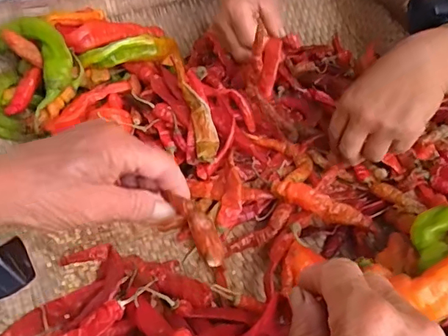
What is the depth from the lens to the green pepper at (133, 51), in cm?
52.8
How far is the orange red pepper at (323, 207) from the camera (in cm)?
40.8
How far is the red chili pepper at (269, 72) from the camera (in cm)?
47.0
